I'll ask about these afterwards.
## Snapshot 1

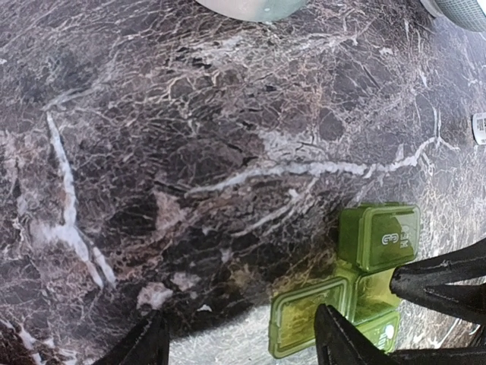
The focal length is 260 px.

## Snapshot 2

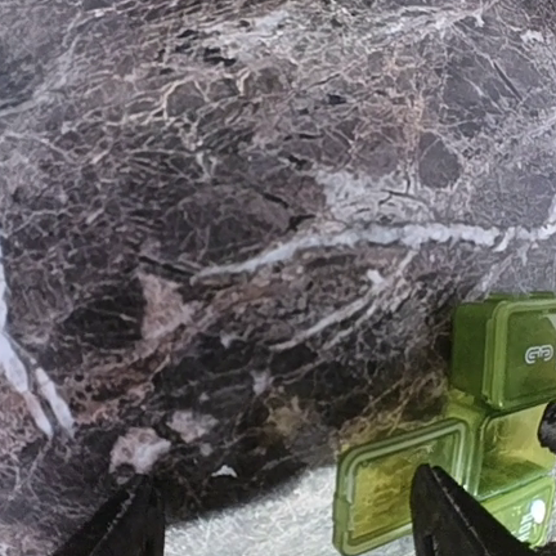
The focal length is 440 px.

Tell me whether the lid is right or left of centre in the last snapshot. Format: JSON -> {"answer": "right"}
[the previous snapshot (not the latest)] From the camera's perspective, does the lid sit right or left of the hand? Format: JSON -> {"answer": "right"}
